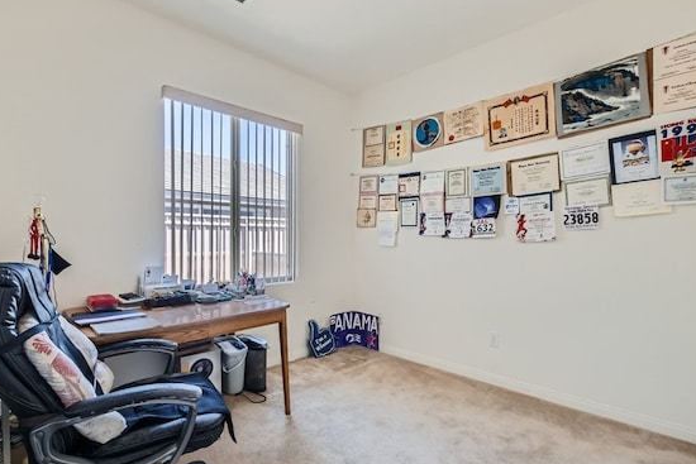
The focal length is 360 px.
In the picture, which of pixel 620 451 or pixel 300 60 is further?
pixel 300 60

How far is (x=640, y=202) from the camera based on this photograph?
221 cm

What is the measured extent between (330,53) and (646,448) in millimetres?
3411

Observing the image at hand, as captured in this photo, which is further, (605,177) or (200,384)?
(605,177)

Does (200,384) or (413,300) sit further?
(413,300)

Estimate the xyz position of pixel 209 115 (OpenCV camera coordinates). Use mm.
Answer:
(-1087, -913, 2853)

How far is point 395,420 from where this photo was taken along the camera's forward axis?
2267mm

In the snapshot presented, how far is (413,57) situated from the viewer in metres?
3.18

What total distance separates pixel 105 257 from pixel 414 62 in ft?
9.49

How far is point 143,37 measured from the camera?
250 cm

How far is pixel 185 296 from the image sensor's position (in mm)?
2421

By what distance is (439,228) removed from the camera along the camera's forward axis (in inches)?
126

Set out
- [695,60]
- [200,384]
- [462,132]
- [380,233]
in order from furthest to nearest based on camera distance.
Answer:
[380,233], [462,132], [695,60], [200,384]

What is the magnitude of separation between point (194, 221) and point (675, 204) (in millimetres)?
3132

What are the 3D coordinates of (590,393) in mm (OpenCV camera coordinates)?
(1598, 1068, 2381)

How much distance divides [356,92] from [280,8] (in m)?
1.53

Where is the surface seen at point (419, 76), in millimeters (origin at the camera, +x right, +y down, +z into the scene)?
(666, -1446, 3400)

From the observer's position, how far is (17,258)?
6.54ft

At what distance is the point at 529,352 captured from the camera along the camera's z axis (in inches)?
105

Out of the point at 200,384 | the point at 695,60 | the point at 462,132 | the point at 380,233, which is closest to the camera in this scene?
the point at 200,384

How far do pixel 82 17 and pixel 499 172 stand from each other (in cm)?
300

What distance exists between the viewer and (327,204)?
3.68 m

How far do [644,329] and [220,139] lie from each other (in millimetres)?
3211
